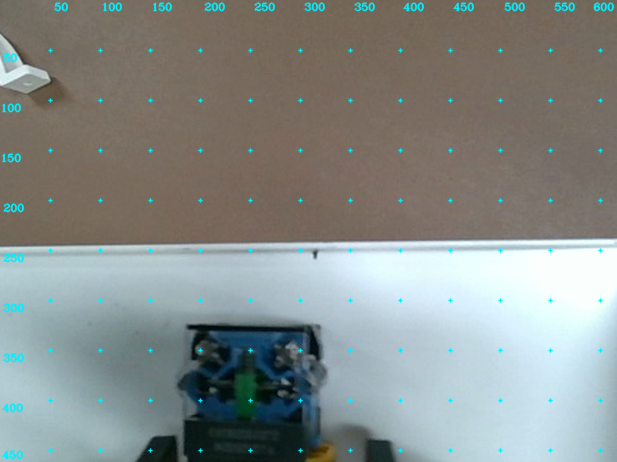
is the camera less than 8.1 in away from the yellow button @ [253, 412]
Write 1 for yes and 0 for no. 1
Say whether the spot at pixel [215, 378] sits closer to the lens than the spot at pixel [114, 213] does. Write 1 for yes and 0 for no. 1
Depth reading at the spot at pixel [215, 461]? The camera's distance to the spot at pixel [215, 461] comes out to 5.5 in.
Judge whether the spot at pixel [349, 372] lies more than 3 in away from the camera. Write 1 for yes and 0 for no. 1
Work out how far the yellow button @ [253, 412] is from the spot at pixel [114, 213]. The vector from the yellow button @ [253, 412] to the spot at pixel [114, 213] has a length of 11.7 in.
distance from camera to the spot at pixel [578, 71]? From where the picture was taken, the spot at pixel [578, 71] is about 14.3 in away.
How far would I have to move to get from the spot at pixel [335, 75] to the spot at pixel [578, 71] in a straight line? The Euclidean distance from the spot at pixel [335, 75] to the spot at pixel [578, 71] measures 6.3 in.
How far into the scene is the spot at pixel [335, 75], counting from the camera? Seen from the camera, the spot at pixel [335, 75] lies at a depth of 15.3 in.
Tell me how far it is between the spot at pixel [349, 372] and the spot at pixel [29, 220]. The real-world distance between the spot at pixel [349, 372] and the spot at pixel [29, 220] is approximately 13.2 in.
